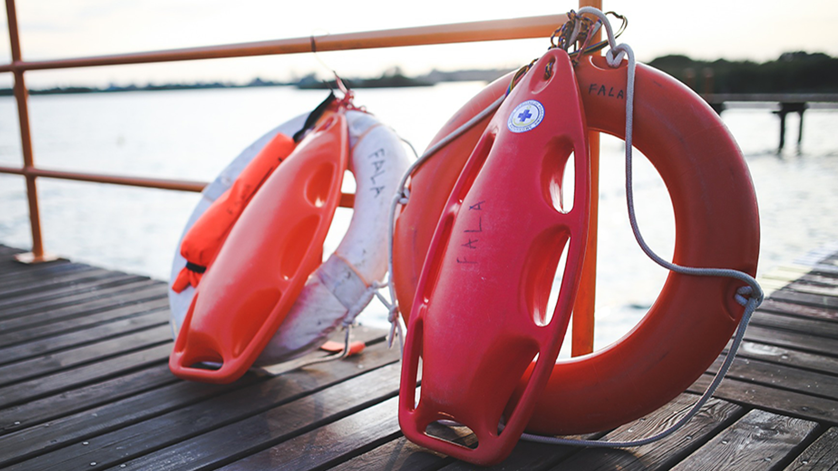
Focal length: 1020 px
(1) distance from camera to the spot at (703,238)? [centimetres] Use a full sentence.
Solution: Seen from the camera, the spot at (703,238) lies at a depth of 199.6 centimetres.
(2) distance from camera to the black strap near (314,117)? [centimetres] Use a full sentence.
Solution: Seen from the camera, the black strap near (314,117) lies at a depth of 287.3 centimetres.
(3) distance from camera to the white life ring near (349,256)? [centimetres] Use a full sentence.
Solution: Seen from the camera, the white life ring near (349,256) lies at a depth of 252.0 centimetres.
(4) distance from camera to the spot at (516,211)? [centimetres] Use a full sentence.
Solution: Seen from the camera, the spot at (516,211) lies at a depth of 205.6 centimetres.
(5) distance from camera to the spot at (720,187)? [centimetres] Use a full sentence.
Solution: Seen from the camera, the spot at (720,187) lies at a depth of 198.5 centimetres.
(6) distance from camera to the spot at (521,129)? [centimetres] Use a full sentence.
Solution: Seen from the camera, the spot at (521,129) lies at a depth of 212.4 centimetres.
